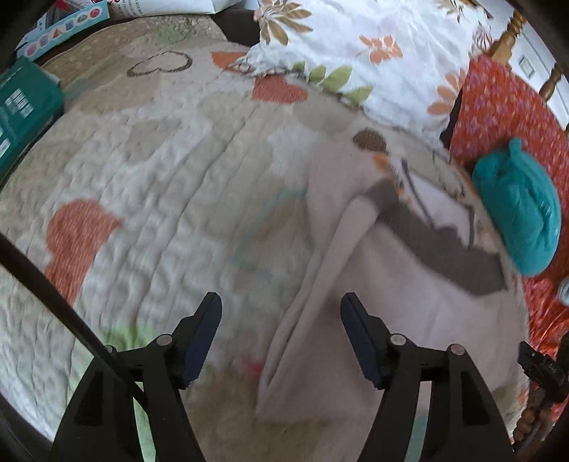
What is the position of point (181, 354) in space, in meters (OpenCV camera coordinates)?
(-0.037, 0.043, 0.067)

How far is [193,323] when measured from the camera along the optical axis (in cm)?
8.4

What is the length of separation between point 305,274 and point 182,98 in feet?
0.792

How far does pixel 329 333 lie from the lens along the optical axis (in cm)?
12.6

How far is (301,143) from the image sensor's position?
0.231 meters

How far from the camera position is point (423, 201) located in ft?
0.810

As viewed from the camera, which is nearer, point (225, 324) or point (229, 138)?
point (225, 324)

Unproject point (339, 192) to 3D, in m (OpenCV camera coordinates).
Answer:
(0.052, -0.042, 0.190)

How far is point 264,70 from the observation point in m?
0.258

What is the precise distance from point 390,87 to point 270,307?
1.217 ft

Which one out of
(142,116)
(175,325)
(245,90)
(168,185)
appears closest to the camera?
(175,325)

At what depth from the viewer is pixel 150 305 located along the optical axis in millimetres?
114

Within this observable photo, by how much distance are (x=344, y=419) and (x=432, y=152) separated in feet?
1.491

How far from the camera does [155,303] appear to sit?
0.116 meters

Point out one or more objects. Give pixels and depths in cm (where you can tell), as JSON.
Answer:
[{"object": "grey ribbed band", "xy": [437, 235]}, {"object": "red floral cloth", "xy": [498, 107]}, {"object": "teal box", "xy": [21, 110]}, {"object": "small pale pink garment", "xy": [398, 306]}, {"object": "quilted bedspread", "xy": [149, 185], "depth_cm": 14.6}, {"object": "white floral pillow", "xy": [363, 53]}]

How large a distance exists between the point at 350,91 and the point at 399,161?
0.142 metres

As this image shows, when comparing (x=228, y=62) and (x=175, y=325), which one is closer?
(x=175, y=325)

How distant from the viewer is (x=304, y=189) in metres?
0.203
